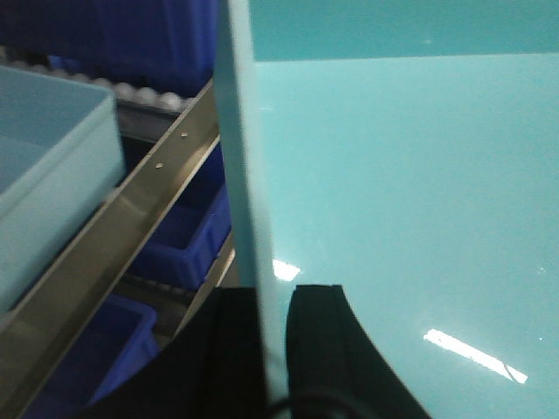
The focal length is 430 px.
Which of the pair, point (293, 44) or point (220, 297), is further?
point (293, 44)

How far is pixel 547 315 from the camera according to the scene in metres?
0.196

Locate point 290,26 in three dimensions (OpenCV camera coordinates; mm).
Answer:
(10, -79, 209)

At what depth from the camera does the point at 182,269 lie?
834 mm

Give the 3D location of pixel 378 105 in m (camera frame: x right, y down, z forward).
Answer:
(0.056, -0.044, 0.222)

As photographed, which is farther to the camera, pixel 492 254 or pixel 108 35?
pixel 108 35

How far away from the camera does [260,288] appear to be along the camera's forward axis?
9.7 centimetres

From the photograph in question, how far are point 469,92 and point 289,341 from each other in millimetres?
195

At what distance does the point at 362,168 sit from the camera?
211 mm

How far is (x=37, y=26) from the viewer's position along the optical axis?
0.590 metres

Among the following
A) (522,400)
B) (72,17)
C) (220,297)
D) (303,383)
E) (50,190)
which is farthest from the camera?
(72,17)

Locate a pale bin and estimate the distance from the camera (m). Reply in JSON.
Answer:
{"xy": [44, 175], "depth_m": 0.341}

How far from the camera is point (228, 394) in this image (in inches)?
3.00

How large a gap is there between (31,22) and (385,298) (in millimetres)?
611

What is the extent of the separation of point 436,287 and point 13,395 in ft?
1.088

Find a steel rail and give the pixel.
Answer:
(114, 236)

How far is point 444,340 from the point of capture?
0.184 meters

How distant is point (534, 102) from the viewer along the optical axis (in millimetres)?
231

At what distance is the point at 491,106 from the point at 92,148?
1.069ft
